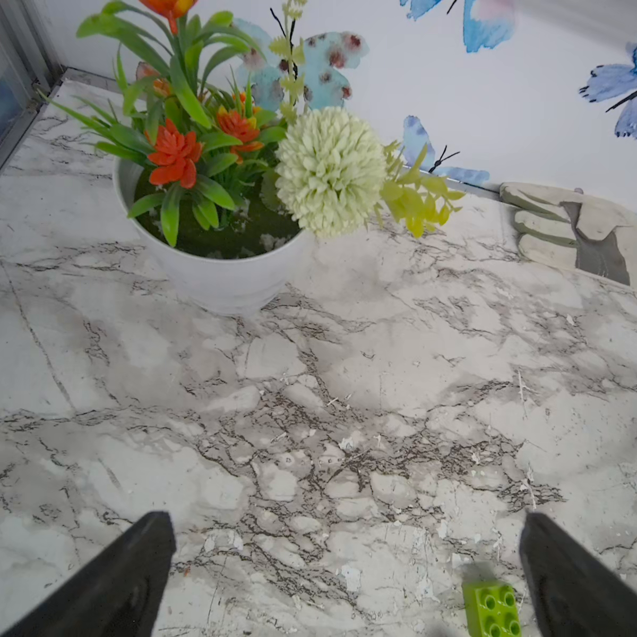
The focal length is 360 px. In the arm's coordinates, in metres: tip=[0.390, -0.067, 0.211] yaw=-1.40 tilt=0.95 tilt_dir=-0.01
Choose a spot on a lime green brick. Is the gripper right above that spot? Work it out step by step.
Lime green brick: pixel (491, 609)
Where the gripper would land: (276, 520)
Offset right in the image ≈ 0.156 m
Offset up in the image ≈ -0.055 m
Image right, in the arm's axes = (cos(yaw), sin(yaw)) = (cos(-1.40), sin(-1.40)) = (0.170, -0.985)
Image up, in the arm's axes = (-sin(yaw), cos(yaw)) = (0.985, 0.170)
Move = offset right * image right + offset up * image up = 0.156 * (0.170, -0.985) + (-0.055) * (0.985, 0.170) = (-0.028, -0.163) m
Goal = tip + move = (0.390, -0.067) + (-0.028, -0.163) = (0.362, -0.230) m
Length of the move = sqrt((-0.028)^2 + (-0.163)^2) = 0.165 m
Lined up (within 0.02 m)? 0.165 >= 0.02, so no
